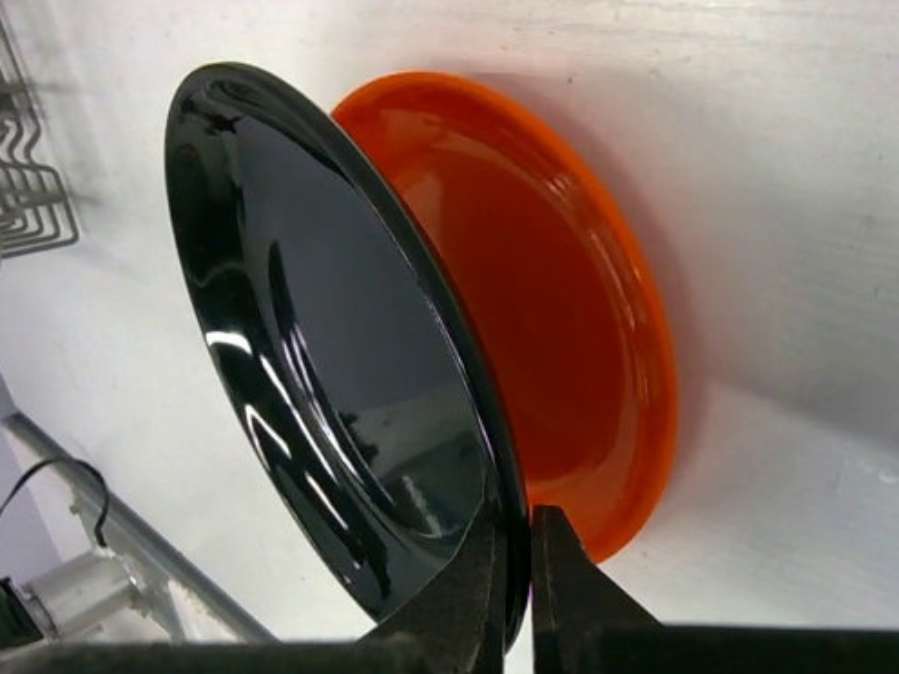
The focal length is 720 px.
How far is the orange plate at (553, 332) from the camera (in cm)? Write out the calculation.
Actual span: about 12.5 cm
Opposite edges: (432, 73), (653, 509)
Span in the image = sqrt((653 - 432)^2 + (509 - 73)^2) = 489 px
Distance from the camera = focal length * actual span / span in the image = 720 * 12.5 / 489 = 18.4 cm
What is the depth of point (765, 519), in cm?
17.9
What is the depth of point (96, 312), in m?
0.463
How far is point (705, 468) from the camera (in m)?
0.185
